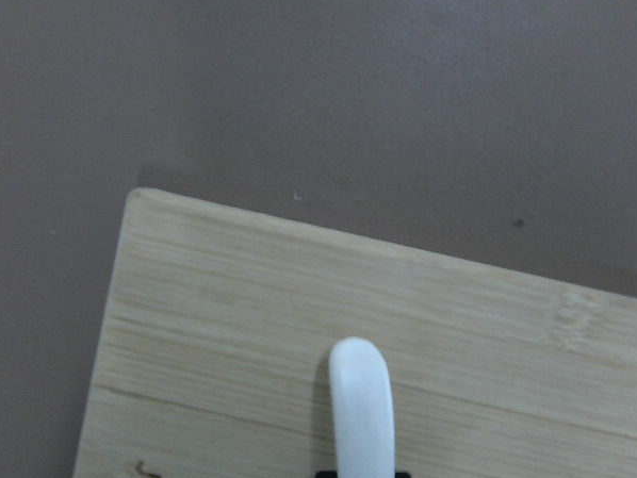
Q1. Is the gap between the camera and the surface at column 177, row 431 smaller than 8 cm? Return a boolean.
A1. false

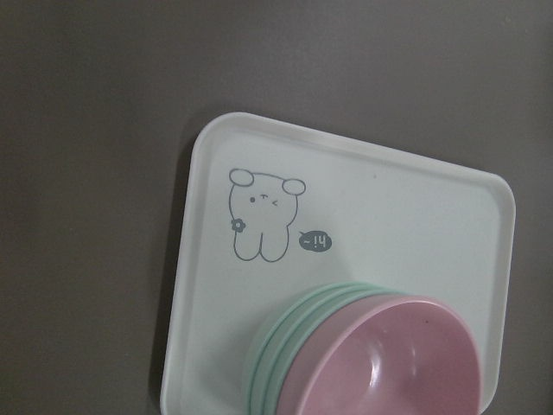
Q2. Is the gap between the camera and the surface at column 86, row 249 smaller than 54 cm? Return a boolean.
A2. true

